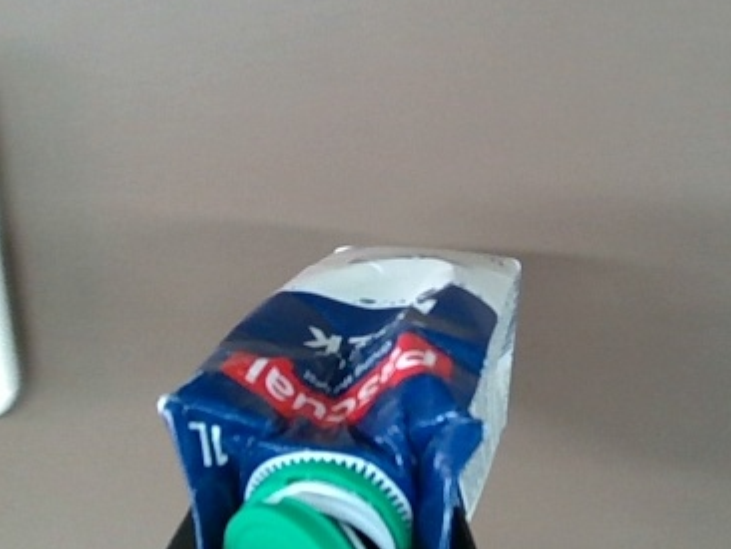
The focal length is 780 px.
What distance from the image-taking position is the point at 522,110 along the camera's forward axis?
370 millimetres

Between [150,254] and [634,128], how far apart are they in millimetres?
257

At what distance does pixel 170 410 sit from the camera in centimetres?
12.7

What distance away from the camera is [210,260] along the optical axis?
1.366ft

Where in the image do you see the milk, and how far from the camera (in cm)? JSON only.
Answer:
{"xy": [366, 384], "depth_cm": 13.6}

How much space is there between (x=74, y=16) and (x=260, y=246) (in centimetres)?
14.8

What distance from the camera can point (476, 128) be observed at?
0.376 m

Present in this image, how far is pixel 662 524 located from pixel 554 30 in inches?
10.65

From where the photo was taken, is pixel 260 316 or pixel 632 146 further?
pixel 632 146

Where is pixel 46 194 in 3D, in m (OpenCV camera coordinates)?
(-0.172, -0.043, 0.419)

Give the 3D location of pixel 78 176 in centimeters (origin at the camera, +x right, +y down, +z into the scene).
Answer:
(-15.2, -5.2, 41.4)

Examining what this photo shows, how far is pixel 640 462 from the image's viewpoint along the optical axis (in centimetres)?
41.3

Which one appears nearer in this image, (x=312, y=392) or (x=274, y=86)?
(x=312, y=392)

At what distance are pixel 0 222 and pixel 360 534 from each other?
375 mm

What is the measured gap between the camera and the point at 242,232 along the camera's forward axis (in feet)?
1.343

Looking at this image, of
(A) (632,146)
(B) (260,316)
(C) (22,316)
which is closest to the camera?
(B) (260,316)

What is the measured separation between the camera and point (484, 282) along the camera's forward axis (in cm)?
20.1

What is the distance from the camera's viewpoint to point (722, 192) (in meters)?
0.367
